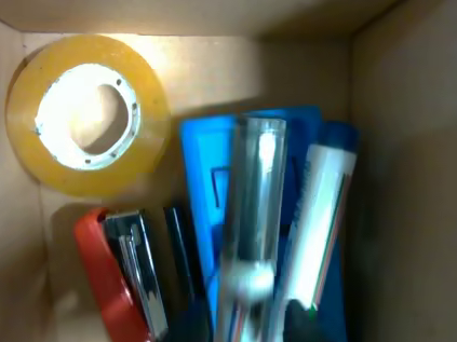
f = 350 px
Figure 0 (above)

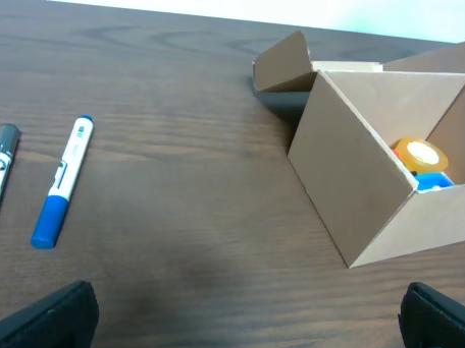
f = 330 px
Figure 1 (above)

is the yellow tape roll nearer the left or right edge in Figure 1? right
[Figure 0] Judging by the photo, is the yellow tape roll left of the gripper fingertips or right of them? left
